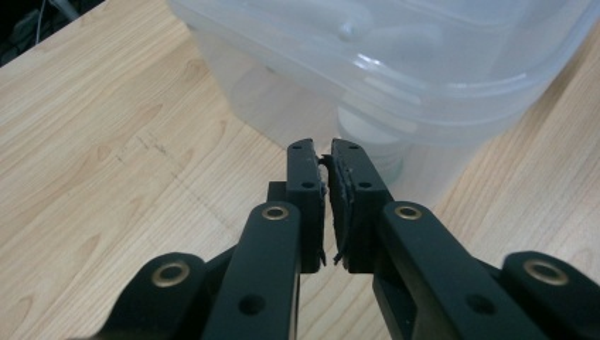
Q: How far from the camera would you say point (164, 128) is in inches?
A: about 9.5 in
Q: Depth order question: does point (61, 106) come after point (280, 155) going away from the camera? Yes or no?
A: yes
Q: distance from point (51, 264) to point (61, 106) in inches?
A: about 5.7 in
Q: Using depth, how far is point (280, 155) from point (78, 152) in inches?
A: about 6.5 in
